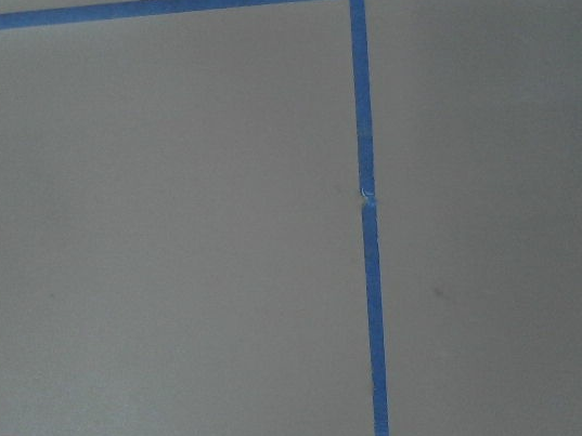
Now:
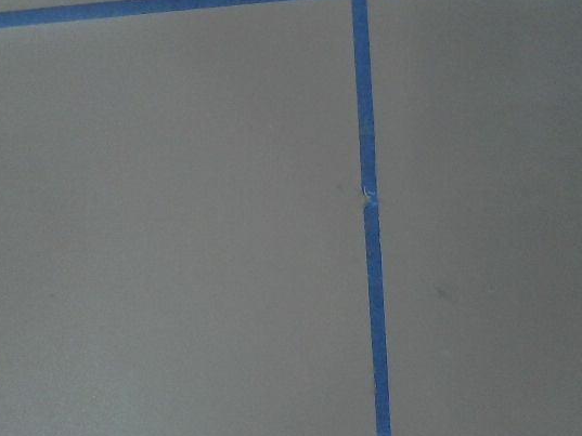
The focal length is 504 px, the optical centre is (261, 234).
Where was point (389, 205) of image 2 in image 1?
[387, 205]
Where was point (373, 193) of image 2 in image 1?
[371, 194]
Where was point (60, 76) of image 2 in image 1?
[59, 77]
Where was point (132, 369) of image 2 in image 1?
[131, 369]
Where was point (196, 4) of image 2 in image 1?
[195, 6]
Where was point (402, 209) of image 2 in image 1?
[400, 210]
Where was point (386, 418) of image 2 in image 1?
[384, 418]
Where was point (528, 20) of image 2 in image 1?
[525, 22]
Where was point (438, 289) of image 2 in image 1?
[436, 289]
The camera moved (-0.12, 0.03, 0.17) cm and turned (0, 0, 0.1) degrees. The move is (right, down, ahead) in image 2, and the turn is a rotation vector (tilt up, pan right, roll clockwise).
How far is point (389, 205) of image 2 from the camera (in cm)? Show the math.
Same point in image 1: (387, 205)
Lens distortion: small
Corrected for the turn = (387, 205) rotated by (0, 0, -0.1) degrees = (387, 205)
Disparity in x = 387 − 389 = -2 px, too small to triangulate
Estimated depth ≈ 32.8 cm
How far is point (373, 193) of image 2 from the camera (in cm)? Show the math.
Same point in image 1: (371, 194)
Lens distortion: small
Corrected for the turn = (371, 194) rotated by (0, 0, -0.1) degrees = (371, 194)
Disparity in x = 371 − 373 = -2 px, too small to triangulate
Estimated depth ≈ 32.7 cm
